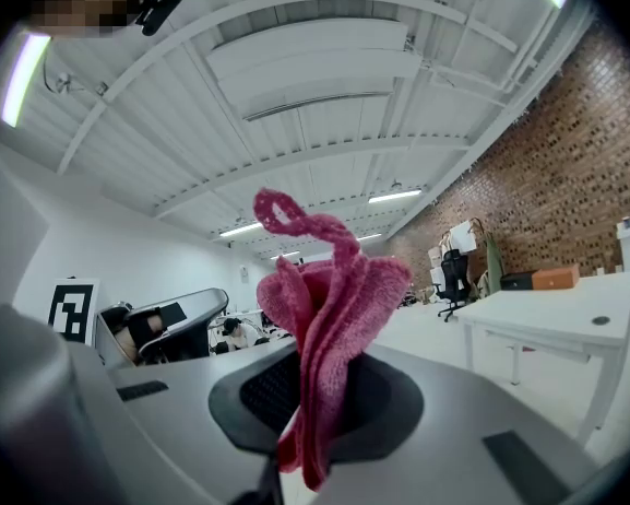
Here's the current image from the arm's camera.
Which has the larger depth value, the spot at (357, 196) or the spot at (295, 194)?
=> spot at (357, 196)
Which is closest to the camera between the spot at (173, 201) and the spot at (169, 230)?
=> spot at (173, 201)
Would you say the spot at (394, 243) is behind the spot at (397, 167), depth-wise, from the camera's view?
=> Yes
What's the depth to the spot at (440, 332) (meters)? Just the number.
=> 1.92
